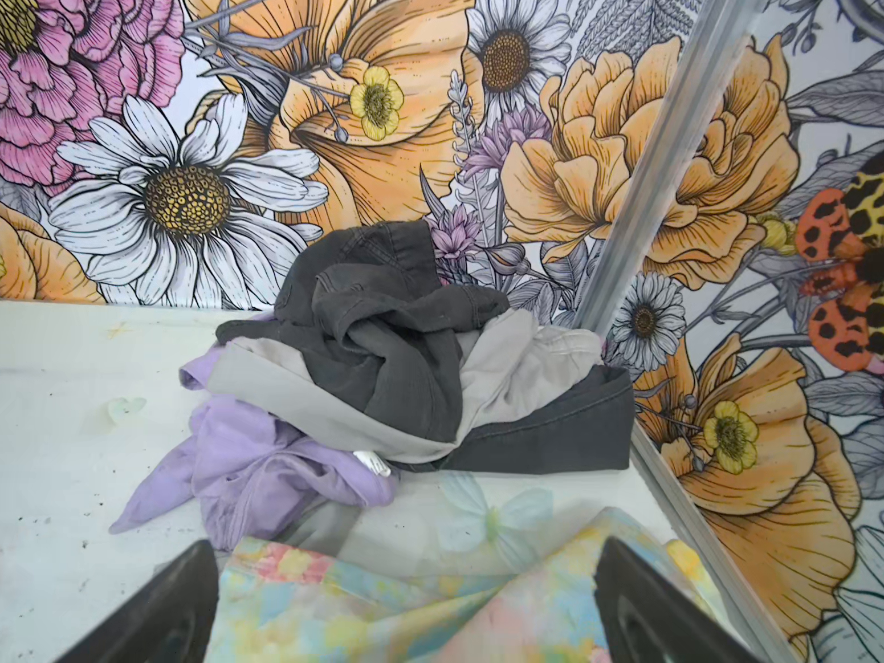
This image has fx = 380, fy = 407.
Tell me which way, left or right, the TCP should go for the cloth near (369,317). Looks like left.
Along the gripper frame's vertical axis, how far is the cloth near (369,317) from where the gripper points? Move 1.5 inches down.
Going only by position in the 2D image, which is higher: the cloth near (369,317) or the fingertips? In the 2D image, the cloth near (369,317) appears higher than the fingertips.
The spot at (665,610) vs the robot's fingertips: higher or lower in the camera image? In the camera image, the spot at (665,610) appears lower than the robot's fingertips.
